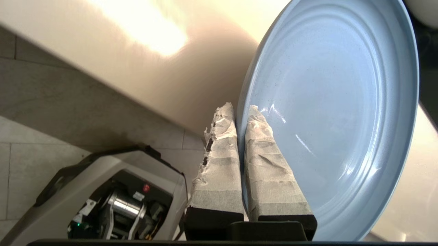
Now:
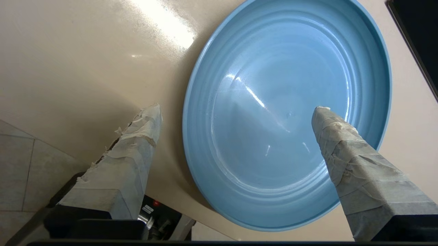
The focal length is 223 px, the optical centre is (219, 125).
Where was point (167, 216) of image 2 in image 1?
[159, 203]
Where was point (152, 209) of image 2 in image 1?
[142, 196]
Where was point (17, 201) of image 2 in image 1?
[0, 210]
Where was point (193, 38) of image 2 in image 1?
out of view
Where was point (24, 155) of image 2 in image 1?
[1, 161]
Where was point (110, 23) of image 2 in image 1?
out of view
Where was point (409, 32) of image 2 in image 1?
out of view
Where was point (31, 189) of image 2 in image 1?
[13, 196]
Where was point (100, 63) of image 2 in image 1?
out of view
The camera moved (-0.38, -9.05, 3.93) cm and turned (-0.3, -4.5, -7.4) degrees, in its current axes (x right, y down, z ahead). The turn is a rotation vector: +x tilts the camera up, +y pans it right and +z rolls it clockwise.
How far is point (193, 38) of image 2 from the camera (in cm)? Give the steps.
Match in image 1: out of view, so can't triangulate
Depth ≈ 15.6 cm
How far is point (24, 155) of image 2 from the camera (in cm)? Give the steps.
Match in image 1: (1, 161)
Lens distortion: small
Corrected for the turn = (1, 161) rotated by (0.3, 4.5, 7.4) degrees = (30, 132)
Parallax in y = 132 - 155 = -23 px
Pixels from centre = 132 - 125 = 7 px
Depth = (focal length · move down - pixels from centre · move ahead) / parallax = (223 · (-9.05) - 7 · 3.93) / (-23) = (-2018.15 - 27.51) / (-23) = -2045.66 / (-23) = 88.9 cm
